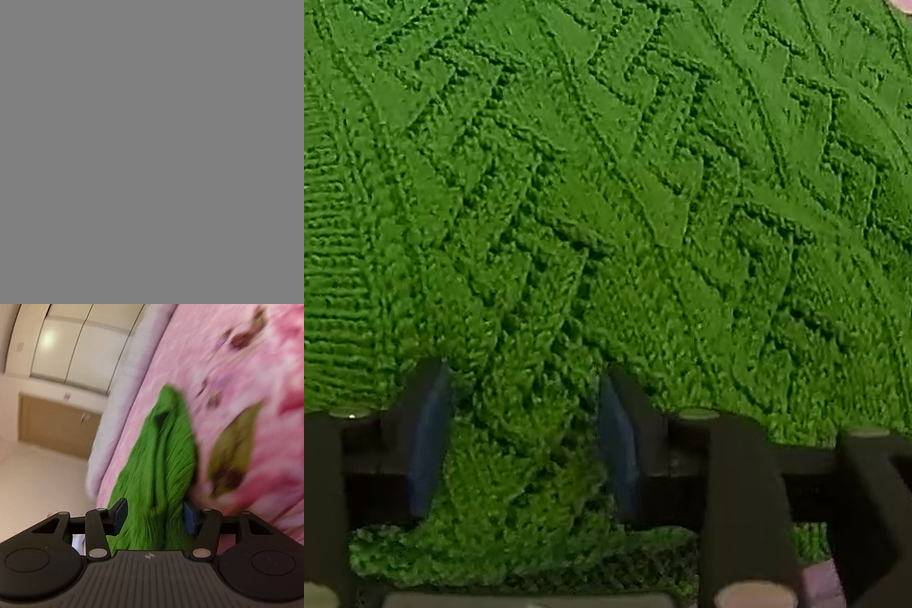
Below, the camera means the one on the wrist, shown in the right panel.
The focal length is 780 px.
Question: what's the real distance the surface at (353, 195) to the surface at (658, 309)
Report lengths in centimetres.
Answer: 7.8 cm.

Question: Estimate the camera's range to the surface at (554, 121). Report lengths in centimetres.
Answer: 22.1 cm.

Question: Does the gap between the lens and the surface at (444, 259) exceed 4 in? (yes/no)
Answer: Yes.

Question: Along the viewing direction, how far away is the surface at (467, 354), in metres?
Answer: 0.166 m.

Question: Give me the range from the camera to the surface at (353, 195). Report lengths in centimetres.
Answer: 17.6 cm.

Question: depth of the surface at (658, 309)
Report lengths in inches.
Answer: 7.6 in.

